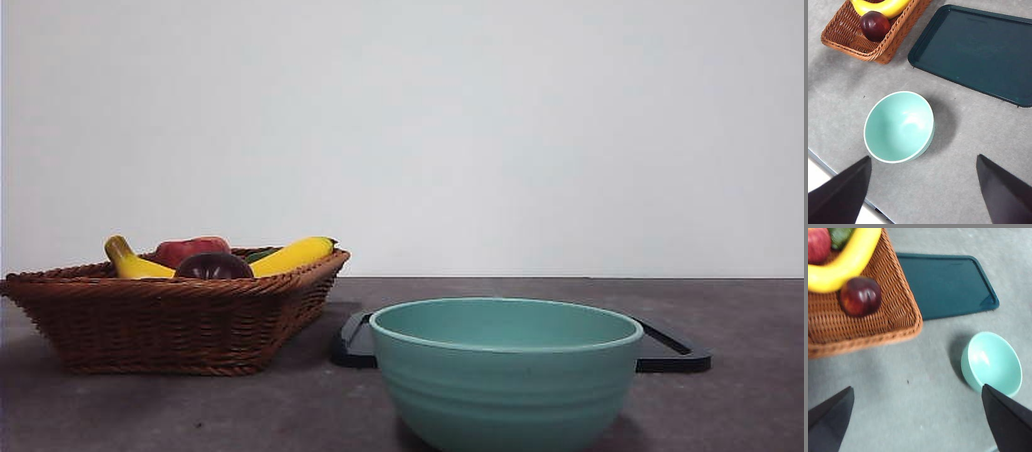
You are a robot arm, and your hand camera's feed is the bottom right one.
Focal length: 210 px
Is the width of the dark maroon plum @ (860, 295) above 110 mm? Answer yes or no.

No

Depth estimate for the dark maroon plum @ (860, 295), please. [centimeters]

30.5 cm

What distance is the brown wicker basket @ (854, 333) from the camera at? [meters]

0.345 m

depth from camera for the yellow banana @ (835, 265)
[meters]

0.326 m

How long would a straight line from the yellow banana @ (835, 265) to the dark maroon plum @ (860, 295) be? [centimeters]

7.1 cm

